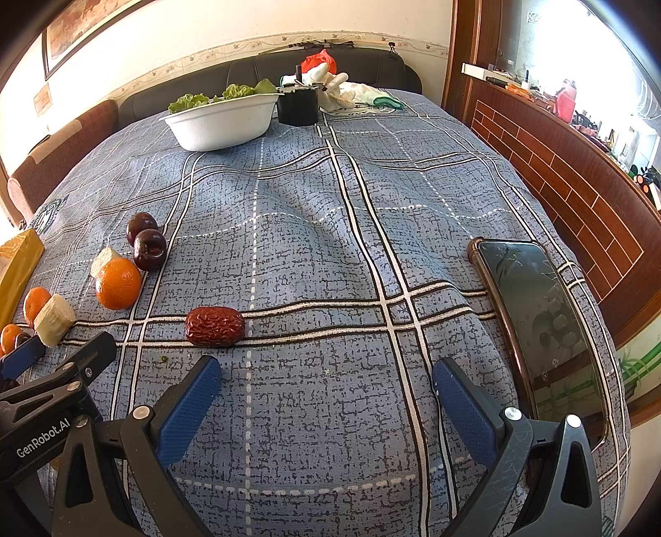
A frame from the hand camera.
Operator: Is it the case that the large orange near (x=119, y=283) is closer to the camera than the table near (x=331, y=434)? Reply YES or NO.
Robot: NO
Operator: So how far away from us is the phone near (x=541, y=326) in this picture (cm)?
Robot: 11 centimetres
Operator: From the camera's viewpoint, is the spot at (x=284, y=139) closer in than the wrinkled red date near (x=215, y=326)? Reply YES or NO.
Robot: NO
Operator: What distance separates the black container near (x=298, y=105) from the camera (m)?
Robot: 0.27 metres
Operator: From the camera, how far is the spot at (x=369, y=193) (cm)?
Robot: 17 centimetres
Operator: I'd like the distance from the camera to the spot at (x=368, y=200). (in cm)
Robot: 17 centimetres
